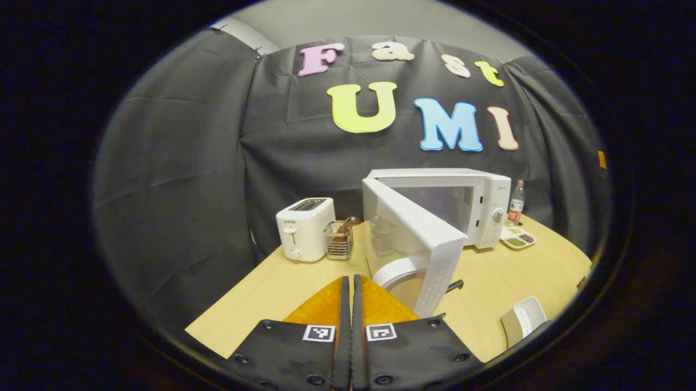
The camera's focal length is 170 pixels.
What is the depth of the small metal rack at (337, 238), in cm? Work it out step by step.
Actual span ≈ 8.7 cm
Edges: (324, 240), (352, 239)
Apparent span = sqrt((352 - 324)^2 + (240 - 239)^2) = 28 px
Distance from the camera = focal length * actual span / apparent span = 170 * 8.7 / 28 = 52.8 cm
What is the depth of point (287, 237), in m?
0.484
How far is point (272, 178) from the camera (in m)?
0.832
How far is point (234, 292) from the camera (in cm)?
31.9
